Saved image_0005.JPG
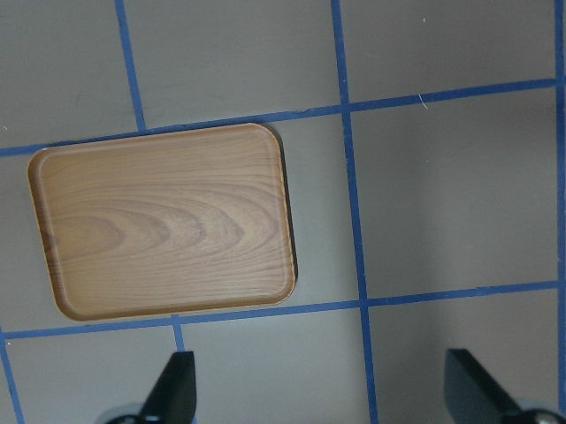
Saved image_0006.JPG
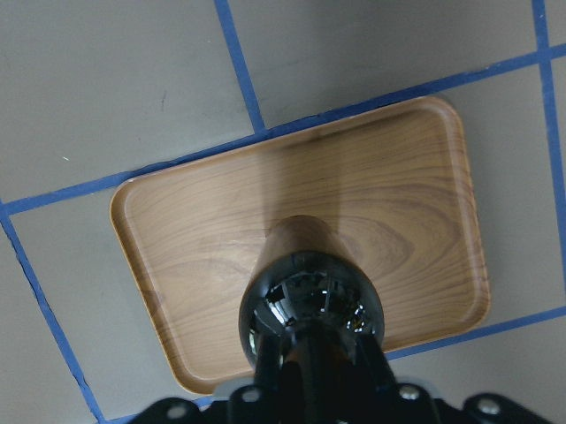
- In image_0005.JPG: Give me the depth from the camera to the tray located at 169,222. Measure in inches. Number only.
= 19.9
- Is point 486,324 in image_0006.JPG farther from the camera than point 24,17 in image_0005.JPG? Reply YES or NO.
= NO.
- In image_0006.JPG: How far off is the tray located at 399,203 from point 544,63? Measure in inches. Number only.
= 6.5
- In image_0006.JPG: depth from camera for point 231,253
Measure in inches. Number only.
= 14.8
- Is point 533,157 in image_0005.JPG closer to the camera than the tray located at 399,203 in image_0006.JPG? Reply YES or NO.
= NO.
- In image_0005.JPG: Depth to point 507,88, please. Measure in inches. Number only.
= 18.3
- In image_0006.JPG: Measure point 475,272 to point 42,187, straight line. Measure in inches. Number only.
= 15.7
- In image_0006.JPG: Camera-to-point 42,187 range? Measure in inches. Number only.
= 14.1
